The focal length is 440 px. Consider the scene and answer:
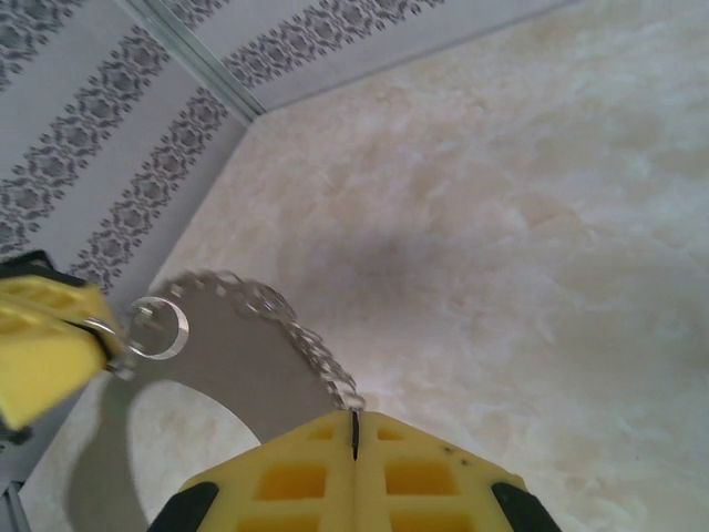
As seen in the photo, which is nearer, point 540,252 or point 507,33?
point 540,252

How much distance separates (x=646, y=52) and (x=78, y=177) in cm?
74.0

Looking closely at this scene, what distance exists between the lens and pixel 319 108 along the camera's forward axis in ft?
2.183

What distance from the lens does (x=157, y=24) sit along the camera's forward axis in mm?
726

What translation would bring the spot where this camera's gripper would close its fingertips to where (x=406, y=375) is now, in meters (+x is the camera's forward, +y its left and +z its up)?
(0.220, -0.036, -0.040)

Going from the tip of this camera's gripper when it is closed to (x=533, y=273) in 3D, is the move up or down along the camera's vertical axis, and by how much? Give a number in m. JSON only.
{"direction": "up", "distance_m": 0.034}

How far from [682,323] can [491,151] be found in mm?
211

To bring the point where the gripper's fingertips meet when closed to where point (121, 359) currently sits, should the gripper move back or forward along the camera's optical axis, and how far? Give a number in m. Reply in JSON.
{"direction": "forward", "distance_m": 0.065}

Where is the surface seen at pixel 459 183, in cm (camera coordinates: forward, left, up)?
(38.6, -9.2, 7.7)

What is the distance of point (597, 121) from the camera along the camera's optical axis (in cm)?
32.7

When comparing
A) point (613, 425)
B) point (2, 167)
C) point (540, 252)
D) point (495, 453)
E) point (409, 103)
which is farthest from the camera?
point (2, 167)

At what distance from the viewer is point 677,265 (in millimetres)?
241

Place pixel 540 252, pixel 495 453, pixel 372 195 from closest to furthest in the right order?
1. pixel 495 453
2. pixel 540 252
3. pixel 372 195

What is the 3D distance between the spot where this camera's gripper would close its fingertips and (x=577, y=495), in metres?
0.178

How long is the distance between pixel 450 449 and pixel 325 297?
347mm

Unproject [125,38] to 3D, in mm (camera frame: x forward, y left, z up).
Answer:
(707, 376, 381)

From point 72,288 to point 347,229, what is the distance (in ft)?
0.984

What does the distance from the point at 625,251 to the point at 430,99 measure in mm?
298

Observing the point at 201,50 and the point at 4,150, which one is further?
the point at 201,50

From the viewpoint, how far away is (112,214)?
0.711 meters

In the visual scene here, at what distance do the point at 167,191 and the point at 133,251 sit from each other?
122mm

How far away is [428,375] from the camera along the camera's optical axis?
11.89 inches

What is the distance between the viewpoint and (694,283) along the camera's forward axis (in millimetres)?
231

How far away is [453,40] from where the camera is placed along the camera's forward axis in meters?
0.543

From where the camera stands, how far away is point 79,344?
14.9 centimetres

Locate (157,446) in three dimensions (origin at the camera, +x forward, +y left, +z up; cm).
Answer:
(45.4, 20.7, -18.4)

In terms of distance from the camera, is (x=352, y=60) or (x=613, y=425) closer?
(x=613, y=425)
